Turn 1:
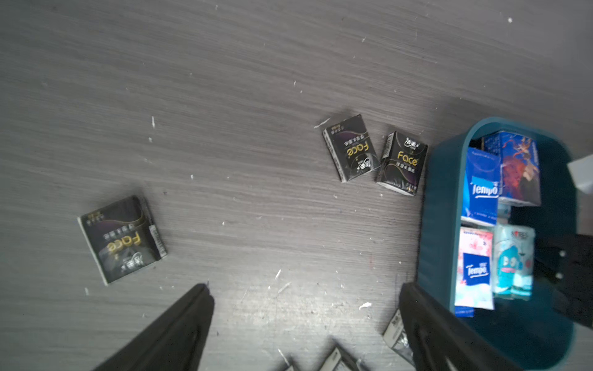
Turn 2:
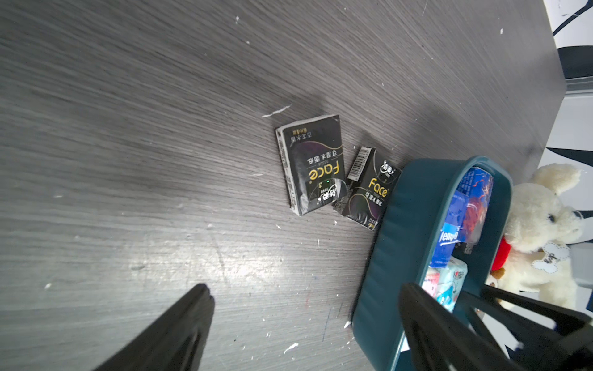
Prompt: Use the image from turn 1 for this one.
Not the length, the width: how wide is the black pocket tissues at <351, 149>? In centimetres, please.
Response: 4.9 cm wide.

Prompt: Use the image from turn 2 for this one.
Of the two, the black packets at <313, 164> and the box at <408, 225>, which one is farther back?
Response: The box is further away.

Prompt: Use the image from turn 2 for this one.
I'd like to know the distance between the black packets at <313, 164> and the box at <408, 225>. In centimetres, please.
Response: Around 11.8 cm, point to point.

